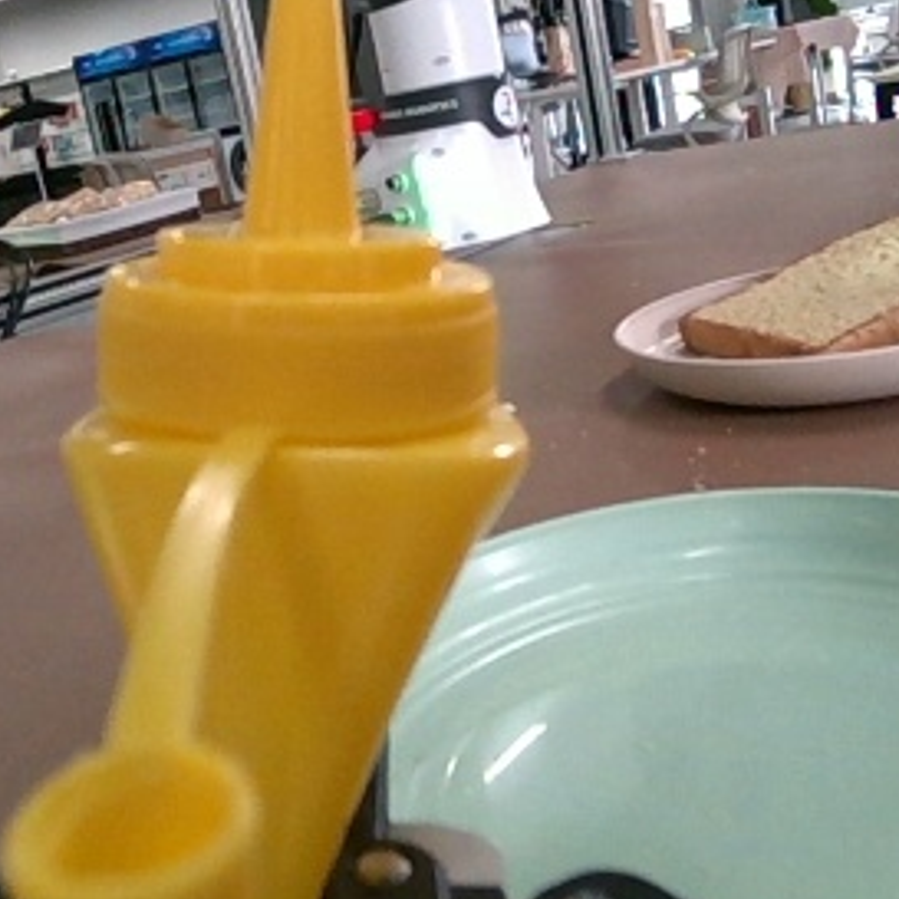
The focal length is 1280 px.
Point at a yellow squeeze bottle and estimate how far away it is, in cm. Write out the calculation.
Location: (298, 456)
Endpoints: (67, 461), (442, 597)
Apparent size = √((442 − 67)² + (597 − 461)²) = 399 px
True size ≈ 3.6 cm
Distance from the camera = focal length × true size ÷ apparent size = 1280 × 3.6 ÷ 399 = 11.5 cm
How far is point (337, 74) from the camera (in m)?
0.127
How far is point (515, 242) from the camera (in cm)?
114.5
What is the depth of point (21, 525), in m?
0.565
